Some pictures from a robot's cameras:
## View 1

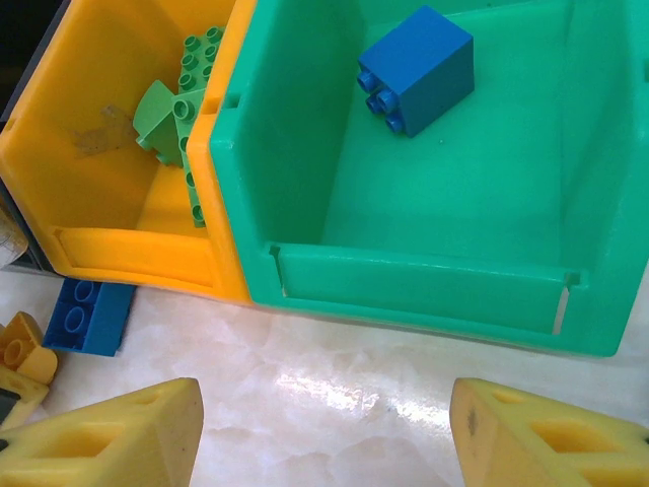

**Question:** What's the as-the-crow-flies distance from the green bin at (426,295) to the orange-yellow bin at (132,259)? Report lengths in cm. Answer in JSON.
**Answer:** {"answer_cm": 13.0}

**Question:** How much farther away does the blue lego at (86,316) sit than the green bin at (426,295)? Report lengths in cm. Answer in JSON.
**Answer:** {"answer_cm": 7.7}

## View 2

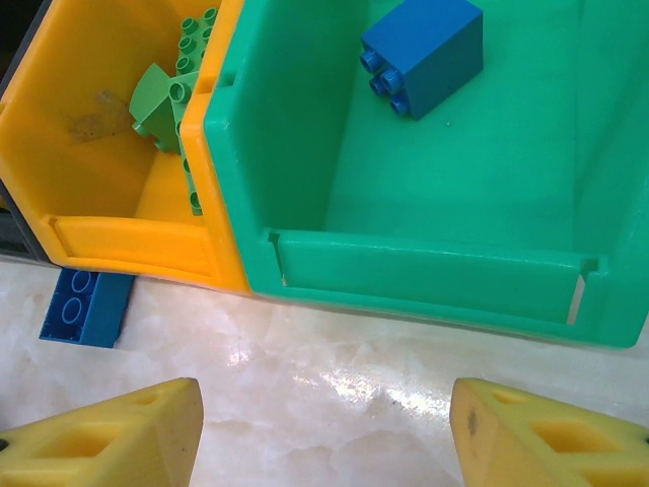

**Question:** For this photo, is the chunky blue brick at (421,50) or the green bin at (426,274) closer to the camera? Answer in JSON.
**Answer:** {"answer": "green bin"}

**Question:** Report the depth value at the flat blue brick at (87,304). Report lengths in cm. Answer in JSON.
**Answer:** {"answer_cm": 20.1}

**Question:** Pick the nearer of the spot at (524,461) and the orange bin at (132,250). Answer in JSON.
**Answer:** {"answer": "spot at (524,461)"}

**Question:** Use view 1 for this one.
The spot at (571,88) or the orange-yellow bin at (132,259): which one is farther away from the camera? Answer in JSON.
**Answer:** {"answer": "orange-yellow bin at (132,259)"}

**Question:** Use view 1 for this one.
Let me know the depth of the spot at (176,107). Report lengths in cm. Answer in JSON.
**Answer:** {"answer_cm": 18.5}

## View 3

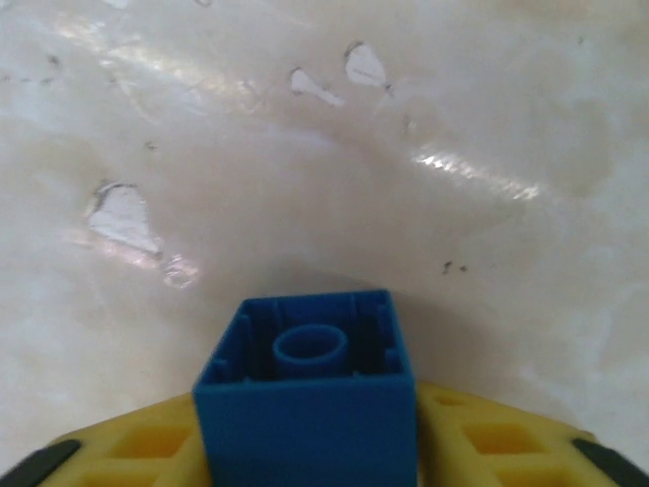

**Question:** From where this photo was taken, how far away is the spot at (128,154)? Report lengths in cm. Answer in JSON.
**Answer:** {"answer_cm": 7.7}

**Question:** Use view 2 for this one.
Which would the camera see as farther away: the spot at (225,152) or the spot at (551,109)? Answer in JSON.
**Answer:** {"answer": "spot at (551,109)"}

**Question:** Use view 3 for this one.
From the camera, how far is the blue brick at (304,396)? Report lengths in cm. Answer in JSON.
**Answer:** {"answer_cm": 5.8}

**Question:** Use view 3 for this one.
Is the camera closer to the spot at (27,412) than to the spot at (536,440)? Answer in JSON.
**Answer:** {"answer": false}

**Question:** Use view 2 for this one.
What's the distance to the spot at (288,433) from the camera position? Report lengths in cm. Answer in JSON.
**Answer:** {"answer_cm": 16.1}

